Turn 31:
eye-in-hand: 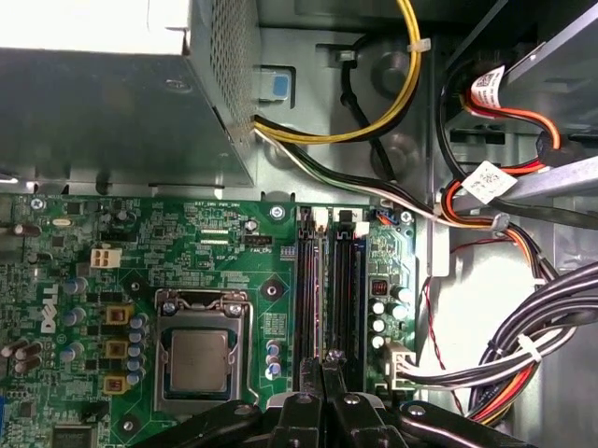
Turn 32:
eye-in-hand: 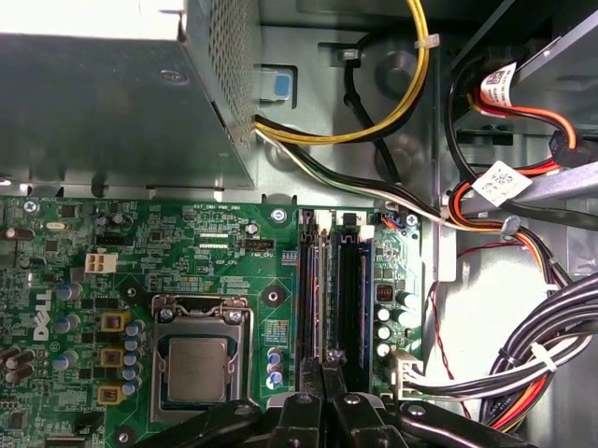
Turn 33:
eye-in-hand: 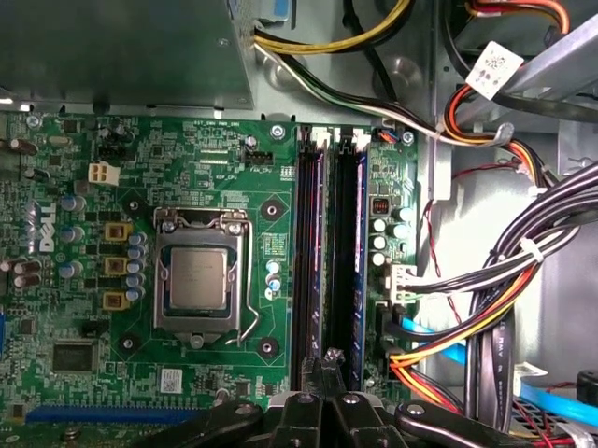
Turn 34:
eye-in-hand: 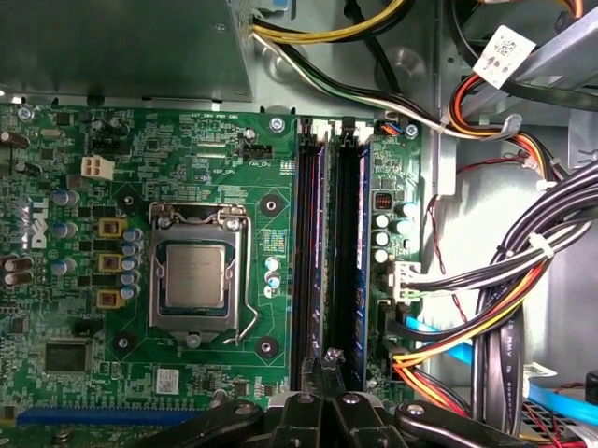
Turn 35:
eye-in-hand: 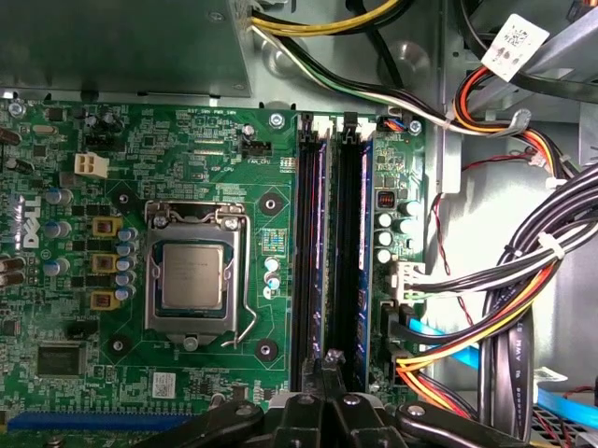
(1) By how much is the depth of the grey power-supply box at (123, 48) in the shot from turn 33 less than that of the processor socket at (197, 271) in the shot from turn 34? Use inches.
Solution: 1.8 in
